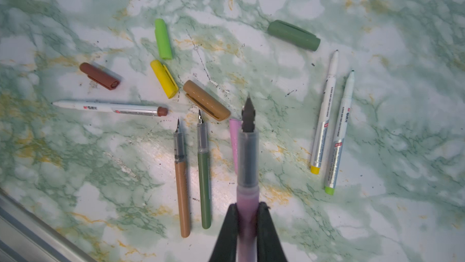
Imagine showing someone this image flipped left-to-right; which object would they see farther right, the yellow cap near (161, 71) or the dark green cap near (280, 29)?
The yellow cap.
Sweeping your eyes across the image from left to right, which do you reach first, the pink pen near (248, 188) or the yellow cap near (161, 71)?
The yellow cap.
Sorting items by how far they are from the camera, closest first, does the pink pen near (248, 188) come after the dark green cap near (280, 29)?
No.
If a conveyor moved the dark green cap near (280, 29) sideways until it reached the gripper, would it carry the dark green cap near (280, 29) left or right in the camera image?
Left.
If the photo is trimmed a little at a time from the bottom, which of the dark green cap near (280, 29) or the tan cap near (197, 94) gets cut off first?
The tan cap.
